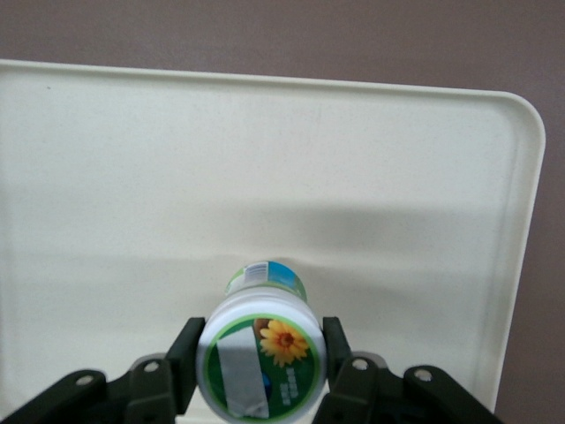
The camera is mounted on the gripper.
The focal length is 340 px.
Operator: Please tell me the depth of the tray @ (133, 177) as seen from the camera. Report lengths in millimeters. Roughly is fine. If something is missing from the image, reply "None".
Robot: 239 millimetres
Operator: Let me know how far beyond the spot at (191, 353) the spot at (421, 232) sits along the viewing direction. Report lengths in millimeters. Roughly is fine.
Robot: 121 millimetres
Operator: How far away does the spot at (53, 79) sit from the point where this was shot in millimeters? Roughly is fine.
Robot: 228 millimetres
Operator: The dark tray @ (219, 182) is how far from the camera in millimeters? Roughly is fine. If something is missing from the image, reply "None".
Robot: None
